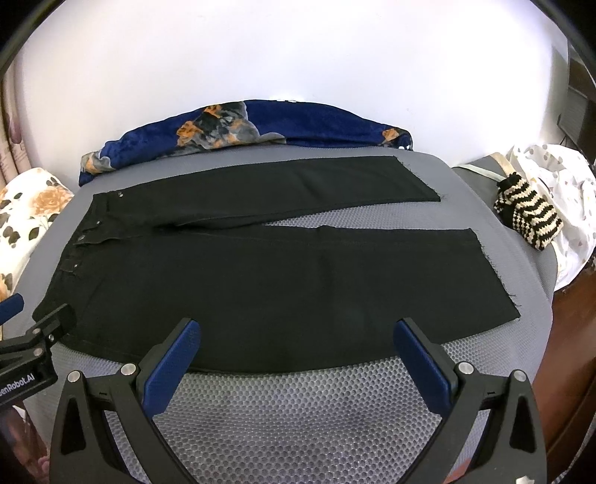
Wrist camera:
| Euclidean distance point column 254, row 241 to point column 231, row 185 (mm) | 165 |
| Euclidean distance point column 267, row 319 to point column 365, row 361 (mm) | 110 |
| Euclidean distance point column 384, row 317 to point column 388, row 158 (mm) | 453 |
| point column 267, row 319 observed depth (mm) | 235 |
